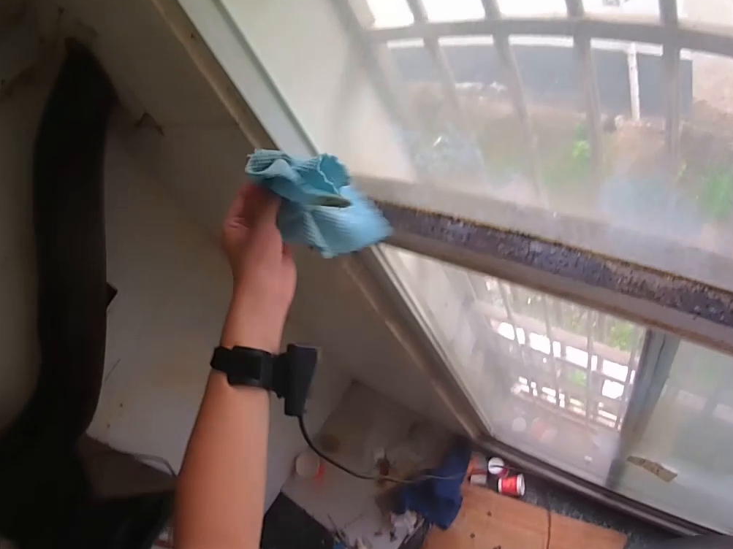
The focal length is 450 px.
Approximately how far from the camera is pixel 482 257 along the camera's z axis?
19.21 inches

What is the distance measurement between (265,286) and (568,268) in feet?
0.989

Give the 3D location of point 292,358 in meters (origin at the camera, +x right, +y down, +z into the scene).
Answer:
(-0.070, 0.079, 0.416)

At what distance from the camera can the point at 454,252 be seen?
20.26 inches

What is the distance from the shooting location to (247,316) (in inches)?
16.25

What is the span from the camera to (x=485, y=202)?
0.475m

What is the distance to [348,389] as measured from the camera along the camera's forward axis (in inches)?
72.66

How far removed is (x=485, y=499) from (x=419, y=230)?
1182mm

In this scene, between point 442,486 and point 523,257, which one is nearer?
point 523,257

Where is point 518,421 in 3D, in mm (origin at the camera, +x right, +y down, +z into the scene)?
(508, 494, 1393)

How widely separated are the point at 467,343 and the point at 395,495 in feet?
2.181

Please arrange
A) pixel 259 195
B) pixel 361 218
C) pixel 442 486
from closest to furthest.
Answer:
pixel 259 195 → pixel 361 218 → pixel 442 486

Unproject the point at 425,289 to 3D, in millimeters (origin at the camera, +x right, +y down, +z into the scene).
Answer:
(123, 32, 935)

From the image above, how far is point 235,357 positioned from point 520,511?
1.297 metres

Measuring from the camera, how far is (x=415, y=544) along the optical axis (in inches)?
52.76

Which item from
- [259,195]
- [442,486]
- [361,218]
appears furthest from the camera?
[442,486]

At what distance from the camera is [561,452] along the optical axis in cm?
124.5

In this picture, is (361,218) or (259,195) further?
(361,218)

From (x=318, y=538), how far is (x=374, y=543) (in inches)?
8.46

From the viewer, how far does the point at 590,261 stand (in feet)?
1.361

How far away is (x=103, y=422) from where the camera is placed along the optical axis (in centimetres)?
108.5

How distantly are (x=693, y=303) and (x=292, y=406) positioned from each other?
395 millimetres
